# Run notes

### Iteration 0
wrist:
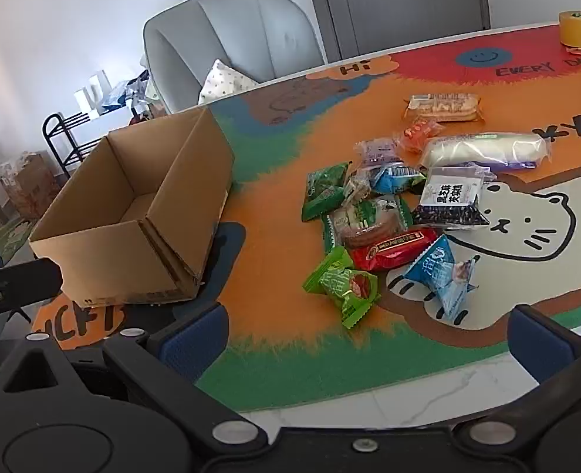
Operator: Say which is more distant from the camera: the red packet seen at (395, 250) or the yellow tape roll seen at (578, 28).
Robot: the yellow tape roll
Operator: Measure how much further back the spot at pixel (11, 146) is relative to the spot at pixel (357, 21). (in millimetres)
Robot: 482 millimetres

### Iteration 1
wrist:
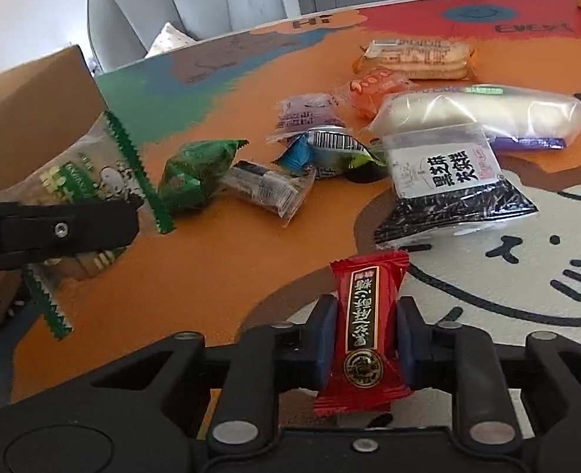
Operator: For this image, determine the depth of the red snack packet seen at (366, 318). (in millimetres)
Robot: 123 millimetres
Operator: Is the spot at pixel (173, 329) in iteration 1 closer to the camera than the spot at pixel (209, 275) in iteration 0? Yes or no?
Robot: yes
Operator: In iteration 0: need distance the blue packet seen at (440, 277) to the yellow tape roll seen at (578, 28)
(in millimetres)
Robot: 558 millimetres
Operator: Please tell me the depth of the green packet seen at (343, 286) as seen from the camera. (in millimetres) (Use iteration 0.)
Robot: 321 millimetres
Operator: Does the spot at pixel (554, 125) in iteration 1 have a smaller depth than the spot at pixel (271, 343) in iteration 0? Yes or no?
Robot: yes
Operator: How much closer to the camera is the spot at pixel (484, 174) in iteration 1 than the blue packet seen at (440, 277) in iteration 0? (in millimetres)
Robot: 121 millimetres
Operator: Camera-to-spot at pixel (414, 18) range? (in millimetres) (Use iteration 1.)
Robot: 468 millimetres
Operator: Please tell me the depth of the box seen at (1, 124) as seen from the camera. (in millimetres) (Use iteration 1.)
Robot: 223 millimetres
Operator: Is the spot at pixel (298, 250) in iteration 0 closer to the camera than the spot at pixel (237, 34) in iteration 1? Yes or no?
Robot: yes
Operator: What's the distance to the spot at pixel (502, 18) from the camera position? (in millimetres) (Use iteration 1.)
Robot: 418 millimetres
